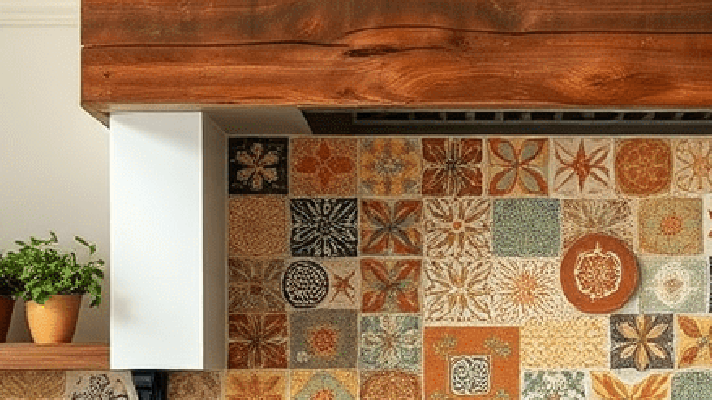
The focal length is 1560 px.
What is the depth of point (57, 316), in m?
2.623
